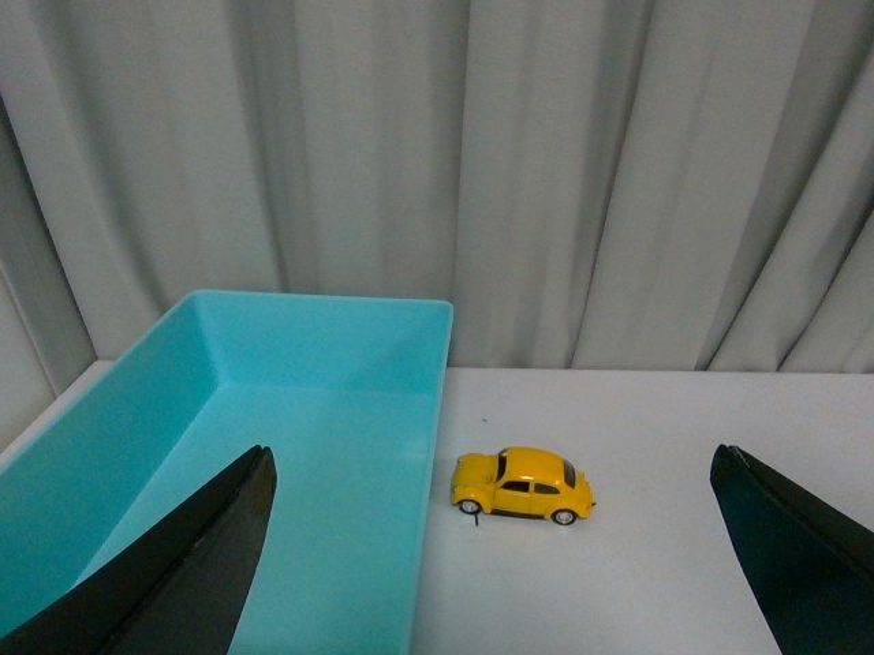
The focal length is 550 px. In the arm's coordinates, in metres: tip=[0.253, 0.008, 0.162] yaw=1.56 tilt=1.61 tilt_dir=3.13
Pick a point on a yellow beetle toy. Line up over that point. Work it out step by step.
Yellow beetle toy: at (523, 487)
Where the gripper would land: below the image
Offset right in the image: about 0.061 m
Offset up in the image: about 0.219 m
Image right, in the arm's axes = (cos(yaw), sin(yaw)) = (cos(1.56), sin(1.56)) = (0.011, 1.000)
Image up, in the arm's axes = (-sin(yaw), cos(yaw)) = (-1.000, 0.011)
Move = offset right * image right + offset up * image up = 0.061 * (0.011, 1.000) + 0.219 * (-1.000, 0.011) = (-0.218, 0.063) m
Goal = tip + move = (0.253, 0.008) + (-0.218, 0.063) = (0.035, 0.071) m
Distance to move = sqrt((-0.218)^2 + 0.063^2) = 0.227 m
Lined up before moving (within 0.02 m)? 0.227 >= 0.02, so no
